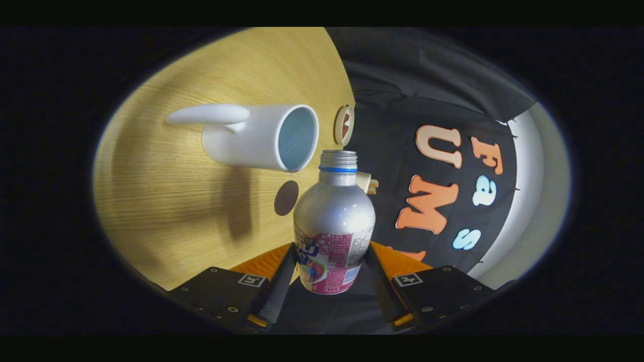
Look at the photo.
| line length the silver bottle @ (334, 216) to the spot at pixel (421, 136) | 78.2 cm. |
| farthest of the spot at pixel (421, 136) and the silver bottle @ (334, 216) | The spot at pixel (421, 136). |
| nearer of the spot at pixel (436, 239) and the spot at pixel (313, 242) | The spot at pixel (313, 242). |
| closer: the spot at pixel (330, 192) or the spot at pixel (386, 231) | The spot at pixel (330, 192). |
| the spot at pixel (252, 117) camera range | 10.4 cm. |
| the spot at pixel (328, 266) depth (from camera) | 11.4 cm. |
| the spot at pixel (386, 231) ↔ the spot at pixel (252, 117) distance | 76.2 cm. |
